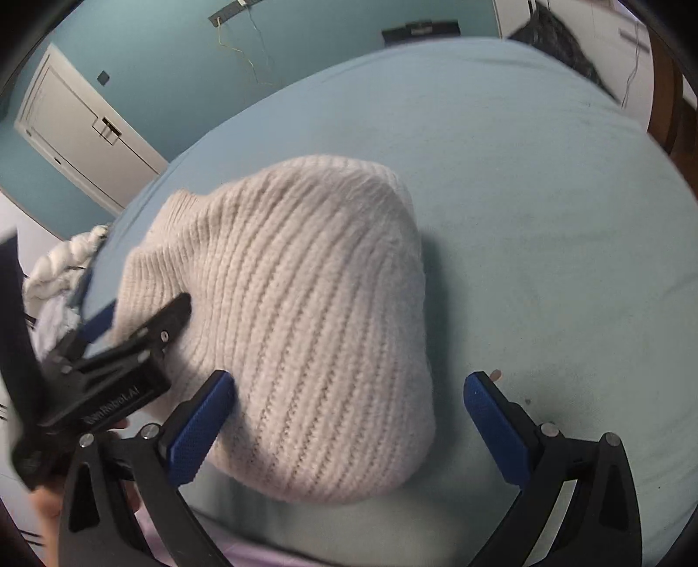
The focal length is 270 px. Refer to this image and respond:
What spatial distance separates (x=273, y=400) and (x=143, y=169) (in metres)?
2.328

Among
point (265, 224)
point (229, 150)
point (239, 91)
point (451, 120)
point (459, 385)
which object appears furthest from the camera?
point (239, 91)

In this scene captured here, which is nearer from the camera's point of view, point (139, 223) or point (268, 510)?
point (268, 510)

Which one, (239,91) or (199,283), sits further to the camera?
(239,91)

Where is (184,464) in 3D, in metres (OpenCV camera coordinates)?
(-0.052, 0.050, 0.061)

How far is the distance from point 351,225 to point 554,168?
0.760ft

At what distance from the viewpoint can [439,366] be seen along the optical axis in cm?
16.4

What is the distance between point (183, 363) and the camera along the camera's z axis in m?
0.118

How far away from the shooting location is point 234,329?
110 millimetres

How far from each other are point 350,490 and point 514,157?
299mm

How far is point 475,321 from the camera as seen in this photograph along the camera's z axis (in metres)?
0.167

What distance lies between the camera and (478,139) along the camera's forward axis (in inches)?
9.03

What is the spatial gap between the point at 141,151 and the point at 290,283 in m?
2.222

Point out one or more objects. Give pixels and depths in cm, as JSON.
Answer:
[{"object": "pale blue bed sheet", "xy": [545, 218], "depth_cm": 17.2}, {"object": "woollen hat", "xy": [314, 314], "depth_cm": 10.6}]

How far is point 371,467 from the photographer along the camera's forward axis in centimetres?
10.0

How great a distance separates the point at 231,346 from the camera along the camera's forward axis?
11.0 centimetres

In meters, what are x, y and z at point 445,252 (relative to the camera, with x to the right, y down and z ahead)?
(0.070, -0.038, 0.192)

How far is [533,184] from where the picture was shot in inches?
7.36
